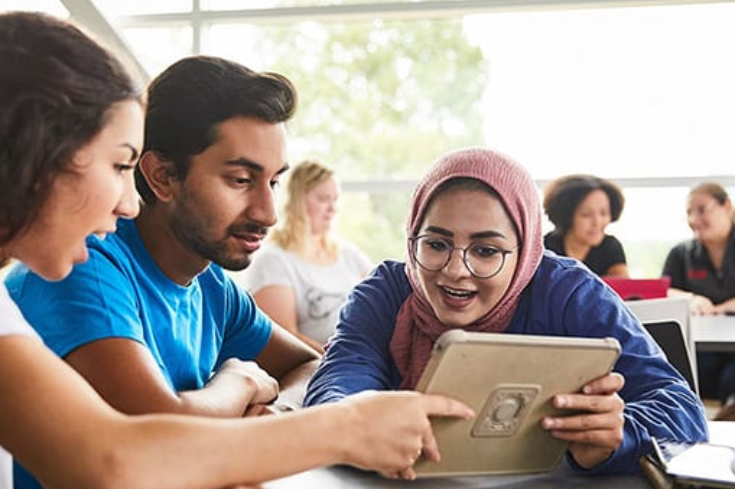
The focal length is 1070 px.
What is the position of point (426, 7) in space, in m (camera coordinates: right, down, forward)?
(0.36, -1.42, 6.55)

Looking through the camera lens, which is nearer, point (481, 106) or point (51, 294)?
point (51, 294)

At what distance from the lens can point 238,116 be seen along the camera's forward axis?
1.98 metres

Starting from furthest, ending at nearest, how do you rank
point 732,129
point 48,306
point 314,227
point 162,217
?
point 732,129 → point 314,227 → point 162,217 → point 48,306

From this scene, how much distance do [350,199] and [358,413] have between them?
555cm

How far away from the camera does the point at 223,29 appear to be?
6828 mm

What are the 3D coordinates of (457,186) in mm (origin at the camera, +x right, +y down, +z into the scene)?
(161, -103, 1943)

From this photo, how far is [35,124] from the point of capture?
4.08 feet

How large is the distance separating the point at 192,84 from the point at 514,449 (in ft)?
3.05

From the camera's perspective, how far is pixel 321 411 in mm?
1230

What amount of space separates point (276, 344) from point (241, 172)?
2.01 ft

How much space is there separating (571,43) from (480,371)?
18.1 ft

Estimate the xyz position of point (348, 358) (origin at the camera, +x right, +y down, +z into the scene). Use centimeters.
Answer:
(-3, 21, 197)

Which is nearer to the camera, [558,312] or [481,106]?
[558,312]

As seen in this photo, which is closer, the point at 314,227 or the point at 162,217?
the point at 162,217

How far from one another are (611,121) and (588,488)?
5.33m

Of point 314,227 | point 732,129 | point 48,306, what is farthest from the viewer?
point 732,129

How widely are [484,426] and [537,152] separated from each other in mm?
5392

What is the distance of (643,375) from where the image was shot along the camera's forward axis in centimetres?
180

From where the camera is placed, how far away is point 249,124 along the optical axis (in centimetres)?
198

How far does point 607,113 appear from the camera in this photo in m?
6.58

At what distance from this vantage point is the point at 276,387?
203 centimetres

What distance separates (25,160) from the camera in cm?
124
